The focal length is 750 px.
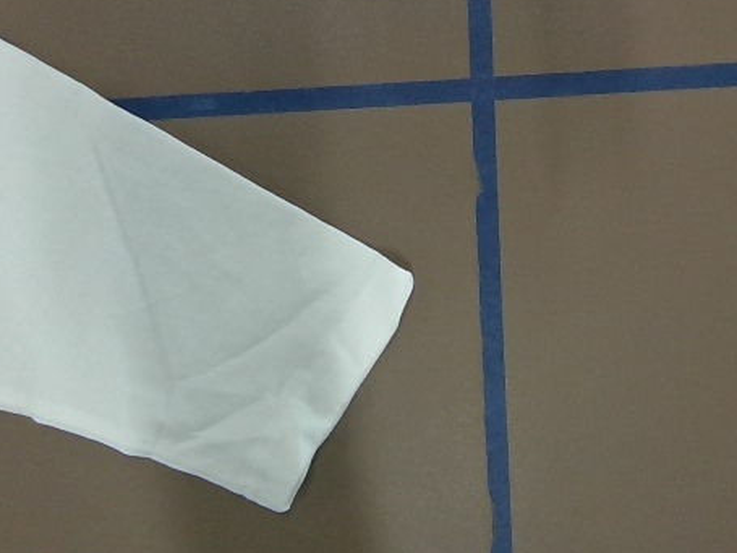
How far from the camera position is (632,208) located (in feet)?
1.04

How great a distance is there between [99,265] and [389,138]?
0.459ft

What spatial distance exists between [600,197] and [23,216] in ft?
0.83

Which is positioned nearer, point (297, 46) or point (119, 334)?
point (297, 46)

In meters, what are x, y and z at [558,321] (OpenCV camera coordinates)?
(0.084, 0.020, 0.327)

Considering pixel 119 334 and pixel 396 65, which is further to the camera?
pixel 119 334

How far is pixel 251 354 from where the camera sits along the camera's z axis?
1.109ft

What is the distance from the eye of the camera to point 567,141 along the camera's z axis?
315mm

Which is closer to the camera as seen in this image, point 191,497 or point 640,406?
point 640,406

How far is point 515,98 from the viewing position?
1.032 ft

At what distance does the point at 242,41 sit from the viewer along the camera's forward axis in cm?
32.1

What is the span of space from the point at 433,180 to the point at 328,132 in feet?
0.17

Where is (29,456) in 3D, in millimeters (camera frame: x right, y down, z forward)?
(-154, 82, 355)

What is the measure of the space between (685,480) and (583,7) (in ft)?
0.70

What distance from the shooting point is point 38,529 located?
0.36 m

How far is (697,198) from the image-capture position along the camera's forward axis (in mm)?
315

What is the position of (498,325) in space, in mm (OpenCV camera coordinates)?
(57, 21, 329)

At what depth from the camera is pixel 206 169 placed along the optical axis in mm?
330

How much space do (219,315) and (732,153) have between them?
0.23m

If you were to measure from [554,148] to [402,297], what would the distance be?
3.64 inches

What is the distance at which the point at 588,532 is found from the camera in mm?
340
